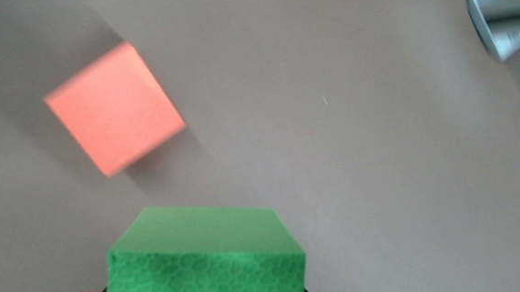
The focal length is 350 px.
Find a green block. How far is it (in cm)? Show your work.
Pixel: (205, 286)
Opposite edges: (107, 286), (303, 286)
Apparent size = 303 − 107 = 196 px
Physical size ≈ 5.7 cm
Distance = focal length × physical size / apparent size = 350 × 5.7 / 196 = 10.2 cm
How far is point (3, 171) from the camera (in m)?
0.265
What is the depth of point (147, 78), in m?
0.217
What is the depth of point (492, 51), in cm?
33.4
